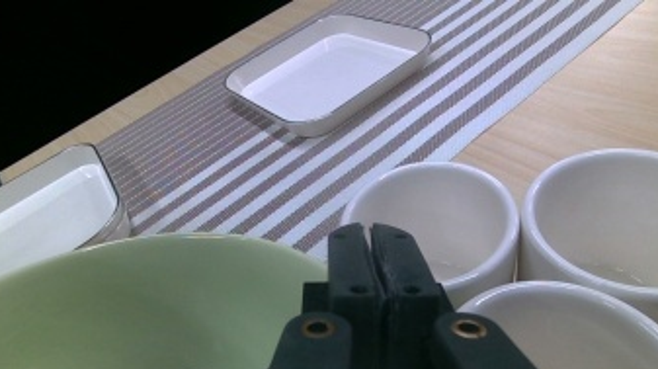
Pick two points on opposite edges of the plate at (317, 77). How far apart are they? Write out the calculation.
Real size ≈ 14.7 cm
Opposite edges: (264, 112), (397, 23)
Apparent size = √((397 - 264)² + (112 - 23)²) = 160 px
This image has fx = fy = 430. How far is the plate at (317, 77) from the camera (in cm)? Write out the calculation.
Depth = focal length × real size / apparent size = 430 × 14.7 / 160 = 39.5 cm
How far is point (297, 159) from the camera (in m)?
0.312
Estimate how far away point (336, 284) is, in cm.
8.1
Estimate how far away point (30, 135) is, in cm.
56.6
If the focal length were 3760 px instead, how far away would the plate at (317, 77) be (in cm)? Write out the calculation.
Depth = focal length × real size / apparent size = 3760 × 14.7 / 160 = 345.4 cm
